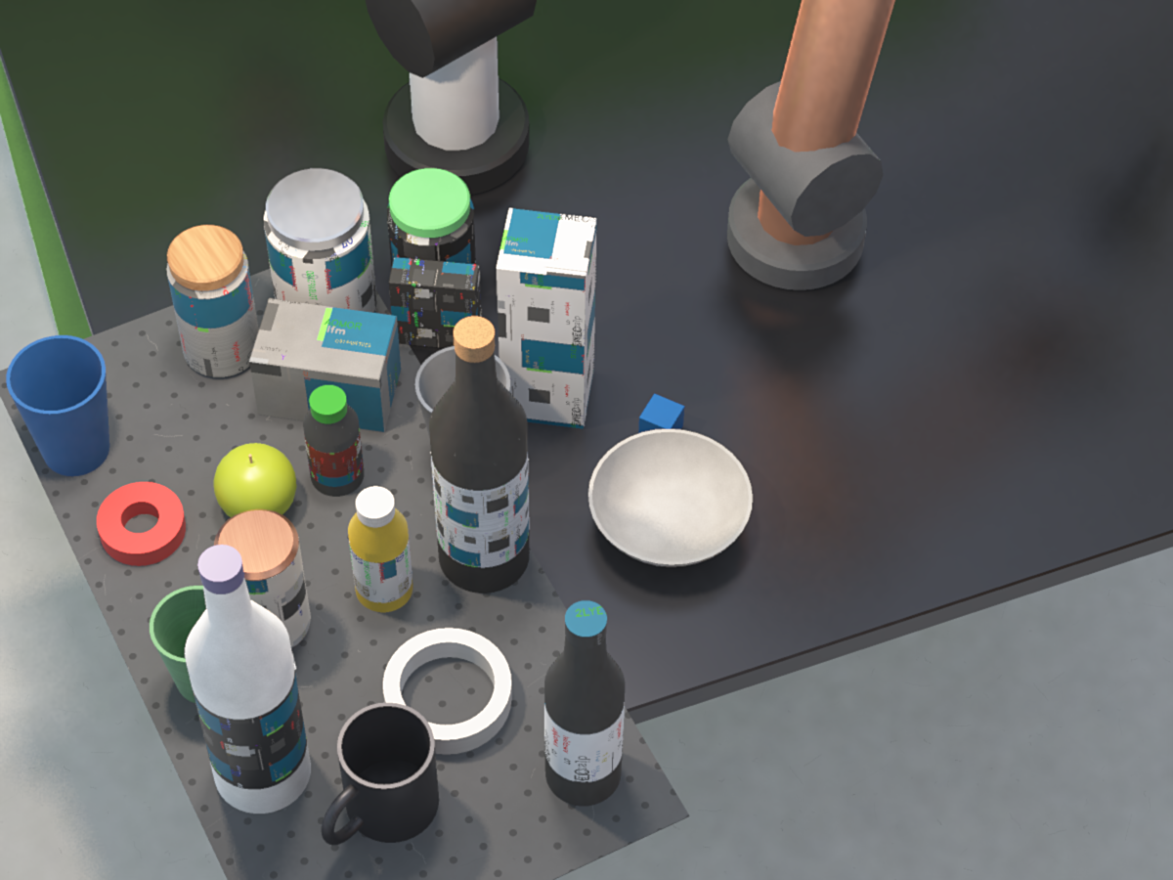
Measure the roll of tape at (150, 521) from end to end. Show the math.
Physical span ≈ 7.1 cm
Edges: (99, 534), (183, 513)
Apparent span = √((183 − 99)² + (534 − 513)²) = 87 px
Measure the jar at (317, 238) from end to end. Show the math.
Physical span ≈ 11.6 cm
Edges: (311, 169), (324, 305)
Apparent span = √((324 − 311)² + (305 − 169)²) = 137 px
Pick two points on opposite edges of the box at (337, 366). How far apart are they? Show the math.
Physical span ≈ 13.1 cm
Edges: (251, 354), (399, 375)
Apparent span = √((399 − 251)² + (375 − 354)²) = 149 px
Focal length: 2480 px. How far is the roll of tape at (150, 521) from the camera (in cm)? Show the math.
Depth = focal length × physical span / apparent span = 2480 × 7.1 / 87 = 202.4 cm
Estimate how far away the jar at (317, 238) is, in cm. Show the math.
Depth = focal length × physical span / apparent span = 2480 × 11.6 / 137 = 210.0 cm
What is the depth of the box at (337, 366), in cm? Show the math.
Depth = focal length × physical span / apparent span = 2480 × 13.1 / 149 = 218.0 cm
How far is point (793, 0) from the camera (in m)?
2.450
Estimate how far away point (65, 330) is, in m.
2.915
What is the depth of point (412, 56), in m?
2.170
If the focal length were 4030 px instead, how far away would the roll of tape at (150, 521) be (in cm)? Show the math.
Depth = focal length × physical span / apparent span = 4030 × 7.1 / 87 = 328.9 cm
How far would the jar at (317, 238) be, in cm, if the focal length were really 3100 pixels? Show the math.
Depth = focal length × physical span / apparent span = 3100 × 11.6 / 137 = 262.5 cm
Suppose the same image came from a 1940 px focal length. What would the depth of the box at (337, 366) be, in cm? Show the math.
Depth = focal length × physical span / apparent span = 1940 × 13.1 / 149 = 170.6 cm
